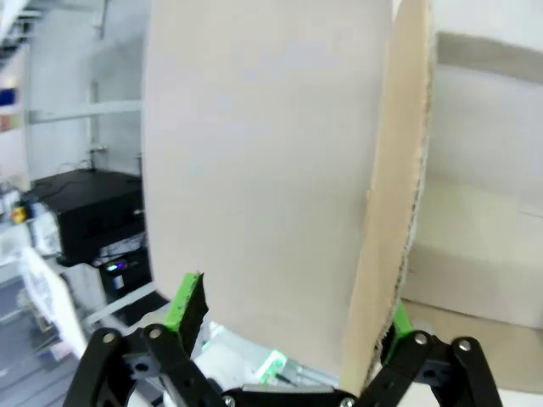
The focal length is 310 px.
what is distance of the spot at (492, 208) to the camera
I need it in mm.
233 mm
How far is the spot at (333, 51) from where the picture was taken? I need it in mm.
279 mm
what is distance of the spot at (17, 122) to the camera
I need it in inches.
33.5 in
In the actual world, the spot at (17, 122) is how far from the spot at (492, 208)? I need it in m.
1.365 m
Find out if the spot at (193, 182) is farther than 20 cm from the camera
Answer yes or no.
yes
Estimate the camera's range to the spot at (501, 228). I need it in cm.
23.1 cm
